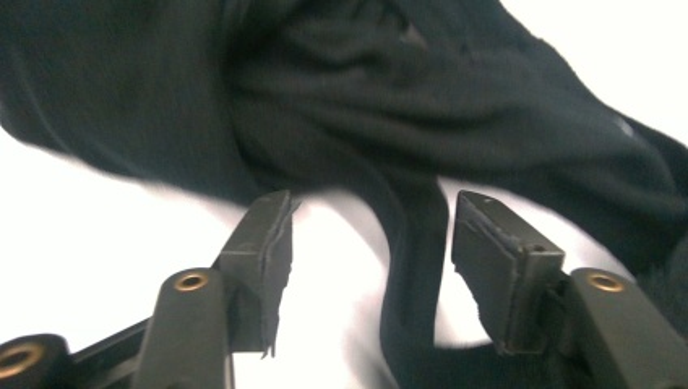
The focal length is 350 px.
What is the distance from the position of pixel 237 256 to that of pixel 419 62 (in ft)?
0.435

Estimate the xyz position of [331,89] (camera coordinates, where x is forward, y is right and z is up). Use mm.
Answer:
(155, -5, 46)

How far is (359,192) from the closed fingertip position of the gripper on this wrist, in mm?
45

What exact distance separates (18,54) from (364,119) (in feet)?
0.449

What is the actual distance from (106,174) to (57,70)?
5.2 cm

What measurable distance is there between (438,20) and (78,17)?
0.154m

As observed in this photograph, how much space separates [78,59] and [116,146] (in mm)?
34

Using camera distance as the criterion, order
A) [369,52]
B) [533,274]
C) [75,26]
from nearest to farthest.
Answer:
[533,274] < [75,26] < [369,52]

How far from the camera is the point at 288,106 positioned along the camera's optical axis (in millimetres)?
156

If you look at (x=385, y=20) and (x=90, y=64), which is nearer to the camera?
(x=90, y=64)

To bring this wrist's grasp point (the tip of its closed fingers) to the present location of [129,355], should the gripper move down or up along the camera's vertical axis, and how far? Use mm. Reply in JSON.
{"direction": "down", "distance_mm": 20}

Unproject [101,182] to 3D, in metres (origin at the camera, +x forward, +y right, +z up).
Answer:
(0.169, -0.116, 0.006)

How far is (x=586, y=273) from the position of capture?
0.066m

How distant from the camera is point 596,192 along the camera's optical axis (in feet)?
0.467

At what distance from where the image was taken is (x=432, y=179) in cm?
15.0

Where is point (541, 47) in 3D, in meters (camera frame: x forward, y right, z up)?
(0.179, 0.101, 0.075)

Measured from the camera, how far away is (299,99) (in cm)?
15.5

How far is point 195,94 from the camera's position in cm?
13.0

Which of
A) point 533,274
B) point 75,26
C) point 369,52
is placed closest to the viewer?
point 533,274

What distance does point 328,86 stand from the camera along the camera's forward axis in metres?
0.156

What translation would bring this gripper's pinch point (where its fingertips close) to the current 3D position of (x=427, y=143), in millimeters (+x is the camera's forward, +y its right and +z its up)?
(37, 27, 28)

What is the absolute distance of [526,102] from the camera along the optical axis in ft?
0.500

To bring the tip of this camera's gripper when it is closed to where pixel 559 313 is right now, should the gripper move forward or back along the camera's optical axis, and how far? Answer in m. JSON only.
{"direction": "back", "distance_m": 0.046}

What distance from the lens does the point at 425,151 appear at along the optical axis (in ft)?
0.487

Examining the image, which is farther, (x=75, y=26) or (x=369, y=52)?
(x=369, y=52)

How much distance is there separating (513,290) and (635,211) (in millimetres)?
106

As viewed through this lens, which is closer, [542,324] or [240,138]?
[542,324]
